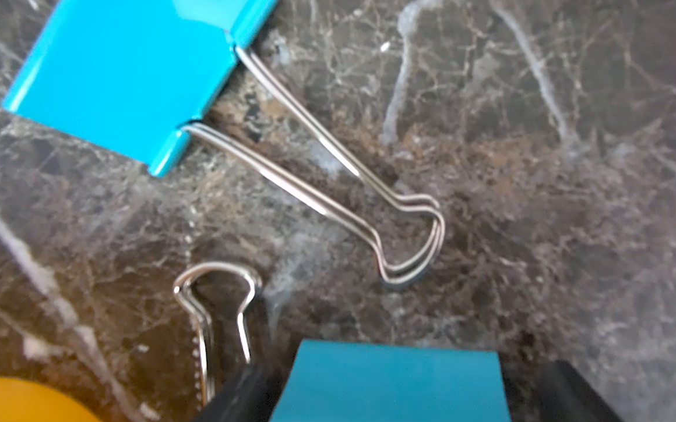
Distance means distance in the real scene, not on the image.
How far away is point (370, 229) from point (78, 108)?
0.069 meters

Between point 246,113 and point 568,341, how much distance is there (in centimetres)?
9.8

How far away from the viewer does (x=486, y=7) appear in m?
0.085

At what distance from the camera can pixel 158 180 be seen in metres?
0.112

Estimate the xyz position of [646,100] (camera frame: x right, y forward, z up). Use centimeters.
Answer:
(7.3, 8.1, 2.4)

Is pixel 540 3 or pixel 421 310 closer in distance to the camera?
pixel 540 3

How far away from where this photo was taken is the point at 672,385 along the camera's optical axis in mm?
91

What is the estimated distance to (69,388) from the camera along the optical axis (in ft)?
0.426

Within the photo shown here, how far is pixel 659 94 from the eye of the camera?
0.080 m

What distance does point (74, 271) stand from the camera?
4.83 inches

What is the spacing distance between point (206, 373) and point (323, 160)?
0.063m

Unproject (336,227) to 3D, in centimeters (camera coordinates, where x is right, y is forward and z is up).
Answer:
(0.0, 10.4, -0.3)

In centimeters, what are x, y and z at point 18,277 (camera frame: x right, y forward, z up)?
(-8.7, 12.7, -1.6)

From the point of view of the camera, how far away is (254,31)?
0.093 m

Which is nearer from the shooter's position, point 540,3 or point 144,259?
point 540,3

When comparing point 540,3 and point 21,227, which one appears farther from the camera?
point 21,227

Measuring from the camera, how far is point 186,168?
0.361 ft

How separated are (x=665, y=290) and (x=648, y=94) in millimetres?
45

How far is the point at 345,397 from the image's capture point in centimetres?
9.4

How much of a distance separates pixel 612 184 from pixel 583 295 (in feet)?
0.088
